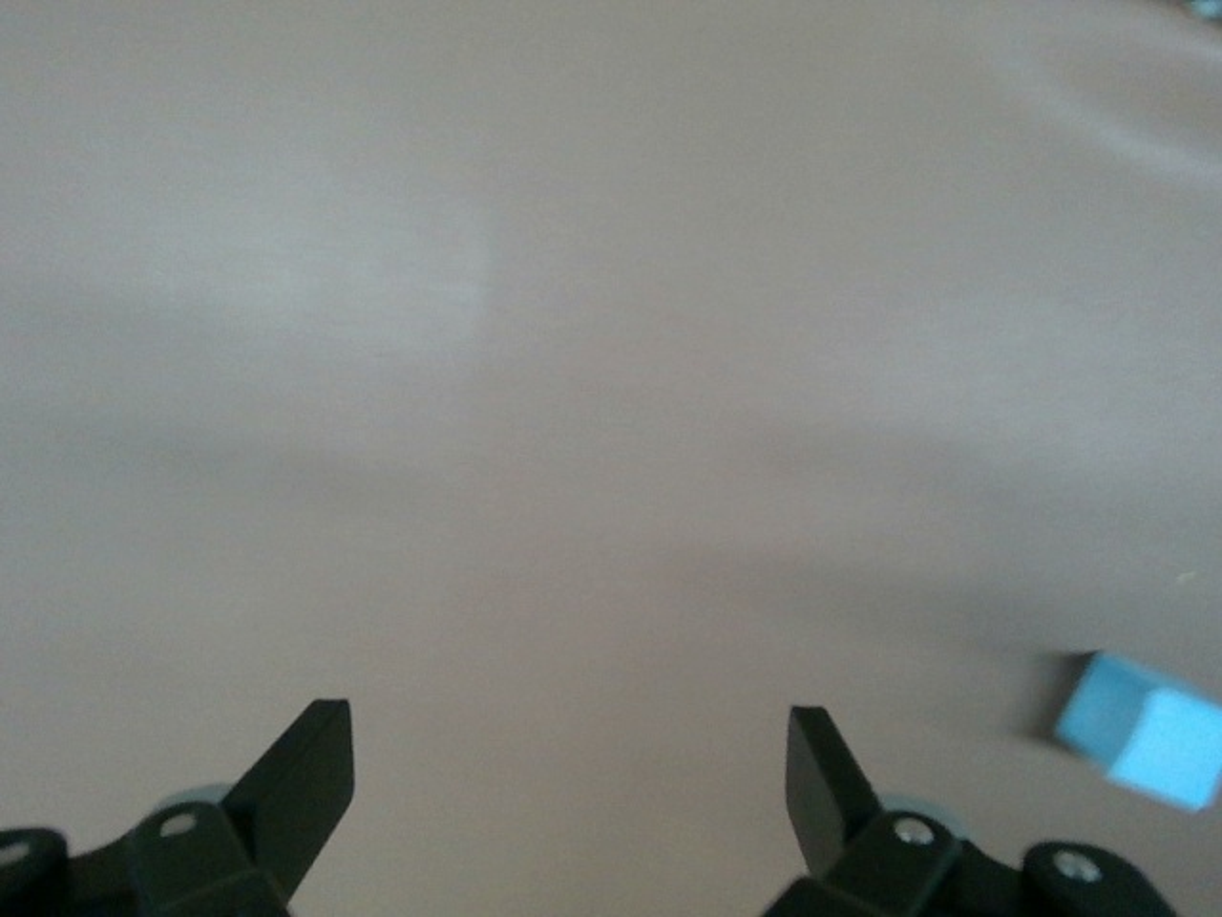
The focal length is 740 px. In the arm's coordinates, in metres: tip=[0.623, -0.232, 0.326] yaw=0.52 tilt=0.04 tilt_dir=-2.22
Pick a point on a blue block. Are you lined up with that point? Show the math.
Blue block: pixel (1135, 717)
Where the gripper would land: (620, 509)
Gap right in the picture: about 0.301 m
Gap up in the picture: about -0.120 m
Picture right, in the arm's axes = (cos(yaw), sin(yaw)) = (cos(0.52), sin(0.52)) = (0.868, 0.497)
Picture up, in the arm's axes = (-sin(yaw), cos(yaw)) = (-0.497, 0.868)
Move = gap right * picture right + gap up * picture up = 0.301 * (0.868, 0.497) + (-0.120) * (-0.497, 0.868) = (0.321, 0.045) m
New position = tip + move = (0.623, -0.232) + (0.321, 0.045) = (0.944, -0.187) m
Length of the move = sqrt(0.321^2 + 0.045^2) = 0.324 m
Lined up (within 0.02 m)? 0.324 >= 0.02, so no
